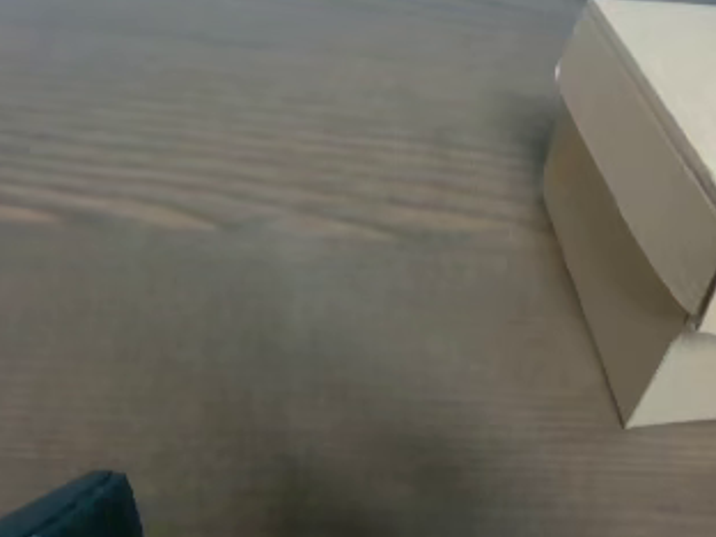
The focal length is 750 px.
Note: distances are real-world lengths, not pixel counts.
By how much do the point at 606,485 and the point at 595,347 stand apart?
2.33 inches

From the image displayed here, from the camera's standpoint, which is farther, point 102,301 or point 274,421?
point 102,301

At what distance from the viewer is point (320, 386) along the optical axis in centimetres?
27.1

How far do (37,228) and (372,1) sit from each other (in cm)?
25.2

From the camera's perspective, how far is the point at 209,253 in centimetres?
31.4

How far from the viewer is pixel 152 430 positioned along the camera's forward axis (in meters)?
0.259

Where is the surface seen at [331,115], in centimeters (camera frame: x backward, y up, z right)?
(-38.1, 7.7, -1.2)

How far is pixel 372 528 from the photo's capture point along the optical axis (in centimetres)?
23.6

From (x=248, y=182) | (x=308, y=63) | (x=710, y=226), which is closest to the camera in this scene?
(x=710, y=226)

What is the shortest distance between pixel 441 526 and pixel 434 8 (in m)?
0.339

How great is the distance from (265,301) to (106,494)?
20.4 cm

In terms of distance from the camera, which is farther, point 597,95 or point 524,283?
point 524,283

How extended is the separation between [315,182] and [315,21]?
146mm

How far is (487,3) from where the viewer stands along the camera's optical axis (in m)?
0.477

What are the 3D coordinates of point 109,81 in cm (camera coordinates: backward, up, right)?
(-39.2, 9.4, -12.2)

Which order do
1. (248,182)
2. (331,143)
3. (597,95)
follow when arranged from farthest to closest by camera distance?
1. (331,143)
2. (248,182)
3. (597,95)

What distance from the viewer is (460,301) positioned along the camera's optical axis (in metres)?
0.300

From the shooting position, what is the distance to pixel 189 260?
1.019 ft

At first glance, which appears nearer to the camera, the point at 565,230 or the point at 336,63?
the point at 565,230

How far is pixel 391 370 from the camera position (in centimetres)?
27.6

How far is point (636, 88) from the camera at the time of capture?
0.758 ft

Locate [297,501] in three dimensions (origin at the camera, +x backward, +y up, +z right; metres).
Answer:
(-0.242, -0.073, -0.018)

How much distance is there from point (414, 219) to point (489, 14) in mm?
201
